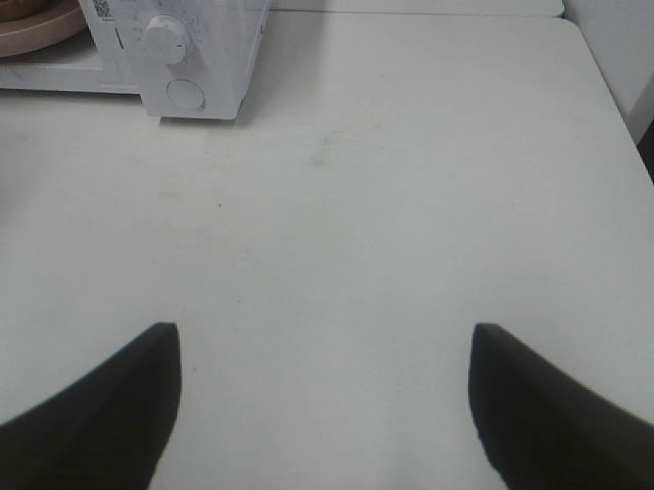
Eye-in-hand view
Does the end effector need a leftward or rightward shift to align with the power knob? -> Left.
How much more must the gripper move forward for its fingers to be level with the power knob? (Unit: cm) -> 36.0 cm.
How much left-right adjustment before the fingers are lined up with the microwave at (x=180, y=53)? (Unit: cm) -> Left: 11.9 cm.
